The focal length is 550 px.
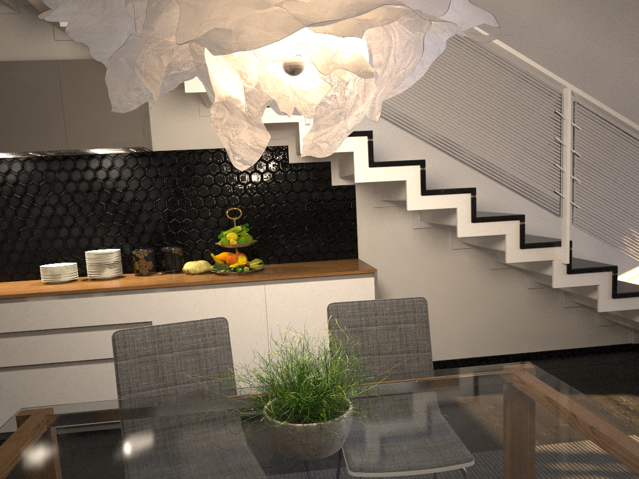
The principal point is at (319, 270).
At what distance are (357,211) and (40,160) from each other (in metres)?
2.17

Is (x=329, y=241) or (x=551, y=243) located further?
(x=329, y=241)

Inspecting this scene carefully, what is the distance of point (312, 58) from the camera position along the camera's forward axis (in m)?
1.21

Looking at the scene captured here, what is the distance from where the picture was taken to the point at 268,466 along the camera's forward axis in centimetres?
137

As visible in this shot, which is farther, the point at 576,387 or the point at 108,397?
the point at 576,387

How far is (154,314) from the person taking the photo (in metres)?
3.30

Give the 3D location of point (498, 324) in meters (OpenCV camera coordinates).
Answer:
(1.38, 0.42, 4.24)

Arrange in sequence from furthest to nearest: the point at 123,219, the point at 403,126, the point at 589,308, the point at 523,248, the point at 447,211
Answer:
the point at 589,308, the point at 123,219, the point at 447,211, the point at 523,248, the point at 403,126

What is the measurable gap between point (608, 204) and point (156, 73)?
2805mm

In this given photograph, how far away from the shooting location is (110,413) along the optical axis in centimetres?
176

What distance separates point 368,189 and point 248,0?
2991 mm

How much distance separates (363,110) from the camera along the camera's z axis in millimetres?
1377

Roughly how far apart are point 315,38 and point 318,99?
0.84ft

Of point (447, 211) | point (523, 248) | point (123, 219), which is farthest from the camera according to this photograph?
point (123, 219)

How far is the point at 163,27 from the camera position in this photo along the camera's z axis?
1.29 m

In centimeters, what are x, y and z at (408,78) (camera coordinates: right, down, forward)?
(26, -55, 160)

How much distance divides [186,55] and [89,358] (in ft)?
7.85

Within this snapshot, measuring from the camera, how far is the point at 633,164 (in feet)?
10.5

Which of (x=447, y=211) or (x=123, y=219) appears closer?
(x=447, y=211)

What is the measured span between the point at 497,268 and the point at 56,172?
3.19 metres

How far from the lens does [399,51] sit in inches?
49.7

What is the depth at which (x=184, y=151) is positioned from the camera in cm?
377

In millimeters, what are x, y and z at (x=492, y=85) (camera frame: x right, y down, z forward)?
(947, -1011, 3033)
